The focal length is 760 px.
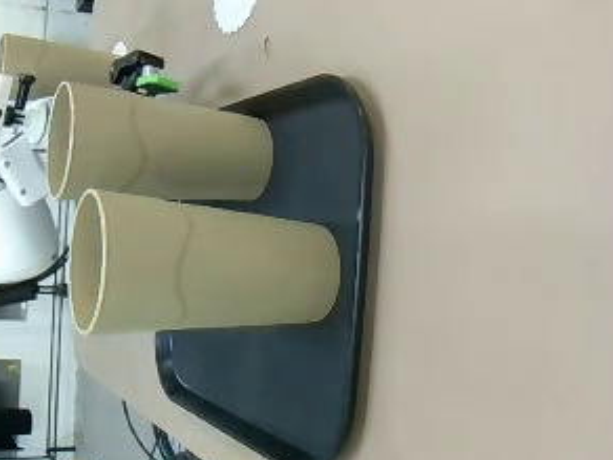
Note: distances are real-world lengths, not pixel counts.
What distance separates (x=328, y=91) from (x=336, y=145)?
1.44 inches

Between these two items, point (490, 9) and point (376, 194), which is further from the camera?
point (376, 194)

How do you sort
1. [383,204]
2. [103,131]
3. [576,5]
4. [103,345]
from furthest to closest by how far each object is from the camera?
[103,345]
[103,131]
[383,204]
[576,5]

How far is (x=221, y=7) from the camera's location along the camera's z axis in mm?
682

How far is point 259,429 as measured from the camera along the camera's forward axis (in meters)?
0.56

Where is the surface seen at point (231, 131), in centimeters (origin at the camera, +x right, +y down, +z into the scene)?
(-5.4, -7.4, 56.4)

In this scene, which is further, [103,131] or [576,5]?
[103,131]

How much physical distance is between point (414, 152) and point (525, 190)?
9.1 centimetres

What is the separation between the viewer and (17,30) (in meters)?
4.10

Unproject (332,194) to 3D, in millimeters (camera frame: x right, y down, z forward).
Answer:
(18, -23, 501)

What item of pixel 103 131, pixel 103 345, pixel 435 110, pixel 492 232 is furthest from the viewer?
pixel 103 345

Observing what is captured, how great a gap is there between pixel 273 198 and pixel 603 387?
31.5 cm

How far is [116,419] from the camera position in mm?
3620

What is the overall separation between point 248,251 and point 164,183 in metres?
0.12

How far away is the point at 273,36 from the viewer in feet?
1.93

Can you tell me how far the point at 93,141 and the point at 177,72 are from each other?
29.9 cm

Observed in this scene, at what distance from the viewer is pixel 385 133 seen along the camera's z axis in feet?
1.51

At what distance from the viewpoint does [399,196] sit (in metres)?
0.44

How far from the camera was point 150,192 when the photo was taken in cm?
54.0

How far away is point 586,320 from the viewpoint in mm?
320

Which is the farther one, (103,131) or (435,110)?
(103,131)

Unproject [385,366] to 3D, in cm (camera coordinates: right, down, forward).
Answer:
(4.7, 7.9, 44.3)

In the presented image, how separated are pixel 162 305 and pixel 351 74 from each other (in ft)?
0.64
